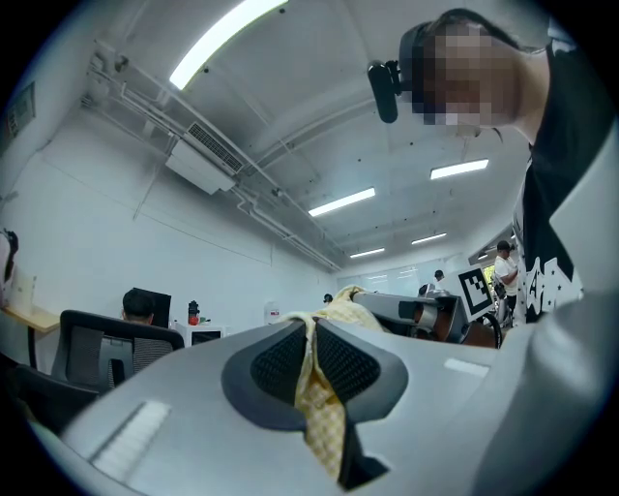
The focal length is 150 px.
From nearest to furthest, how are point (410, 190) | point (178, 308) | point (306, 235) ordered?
1. point (178, 308)
2. point (410, 190)
3. point (306, 235)

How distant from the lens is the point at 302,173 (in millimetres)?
2747

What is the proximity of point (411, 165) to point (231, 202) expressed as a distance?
3801mm

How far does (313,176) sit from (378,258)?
4.077 m

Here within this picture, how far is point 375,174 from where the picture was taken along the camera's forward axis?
280.7cm

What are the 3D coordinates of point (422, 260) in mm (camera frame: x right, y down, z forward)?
(4085, 399, 4523)

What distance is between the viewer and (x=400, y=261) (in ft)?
16.113

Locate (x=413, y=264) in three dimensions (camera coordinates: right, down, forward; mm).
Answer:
(3770, 575, 4630)

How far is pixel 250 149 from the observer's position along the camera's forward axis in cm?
198.3

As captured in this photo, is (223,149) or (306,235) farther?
(306,235)

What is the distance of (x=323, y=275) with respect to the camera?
18.939ft

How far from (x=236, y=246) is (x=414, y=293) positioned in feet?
18.179

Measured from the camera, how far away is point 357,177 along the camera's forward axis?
113.83 inches

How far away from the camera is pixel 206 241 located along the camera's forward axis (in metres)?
2.037

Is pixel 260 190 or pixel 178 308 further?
pixel 260 190

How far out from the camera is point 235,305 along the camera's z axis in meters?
2.268

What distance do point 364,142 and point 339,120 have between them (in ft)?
2.308
